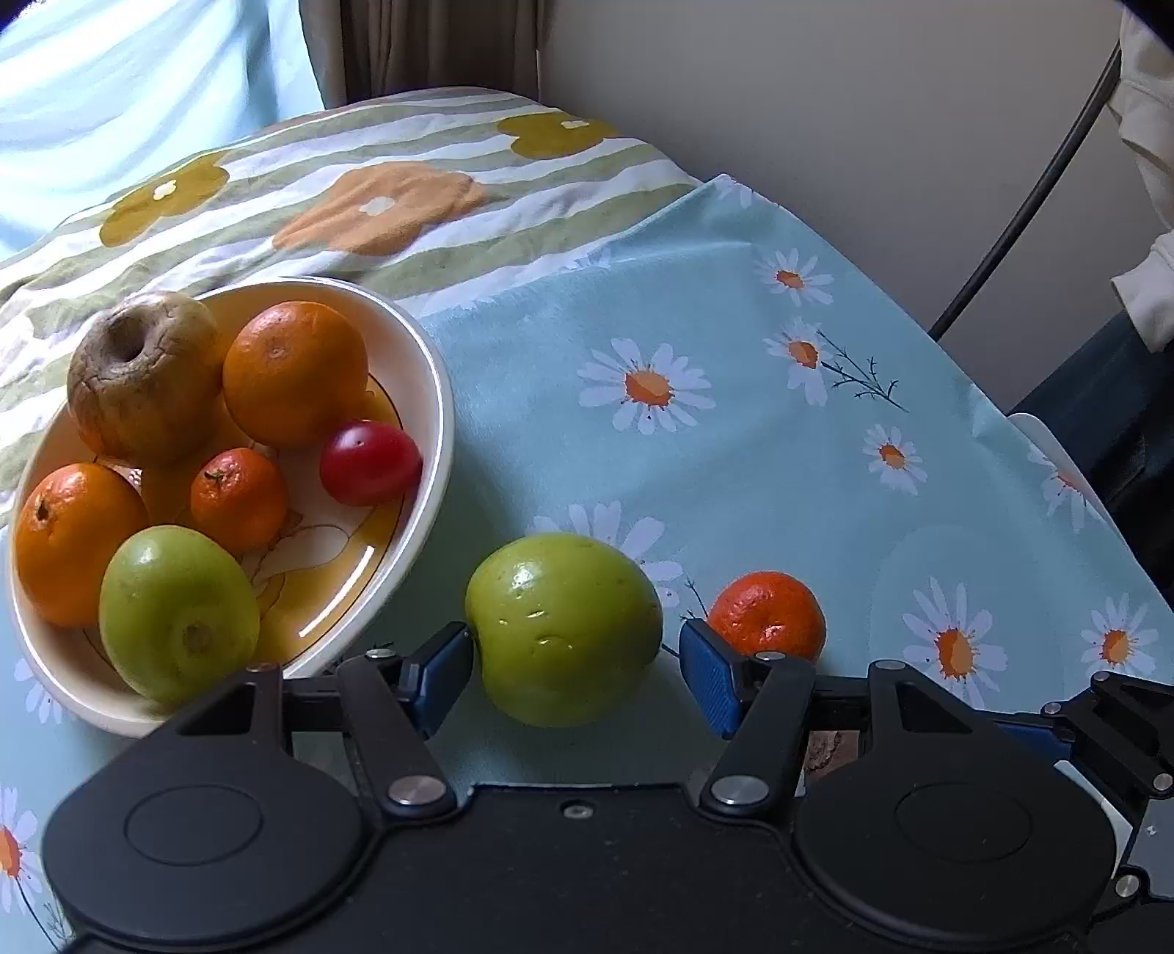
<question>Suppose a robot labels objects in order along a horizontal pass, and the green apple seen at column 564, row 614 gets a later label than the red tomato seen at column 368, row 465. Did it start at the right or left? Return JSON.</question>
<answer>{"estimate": "left"}</answer>
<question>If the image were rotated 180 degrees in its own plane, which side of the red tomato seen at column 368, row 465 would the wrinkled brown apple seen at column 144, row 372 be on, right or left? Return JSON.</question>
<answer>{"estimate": "right"}</answer>
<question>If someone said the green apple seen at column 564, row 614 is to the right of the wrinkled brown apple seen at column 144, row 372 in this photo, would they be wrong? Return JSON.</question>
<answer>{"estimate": "no"}</answer>
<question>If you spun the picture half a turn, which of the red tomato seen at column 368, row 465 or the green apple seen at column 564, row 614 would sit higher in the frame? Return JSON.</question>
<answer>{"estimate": "the green apple"}</answer>
